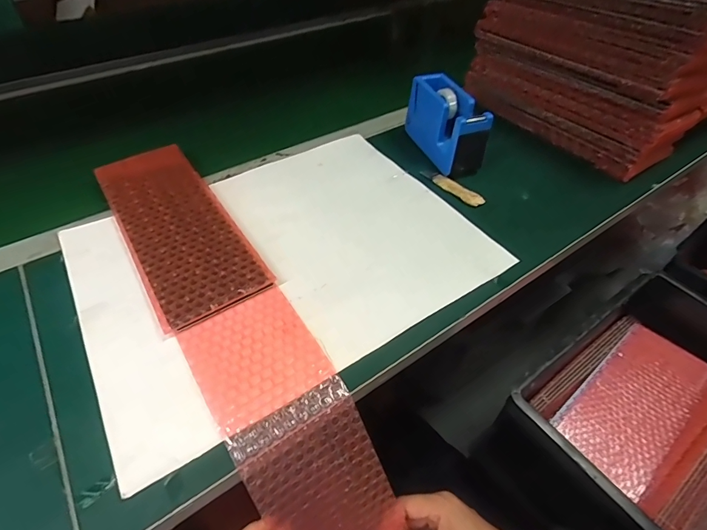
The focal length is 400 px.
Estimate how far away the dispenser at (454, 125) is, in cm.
51.4
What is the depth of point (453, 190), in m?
0.48
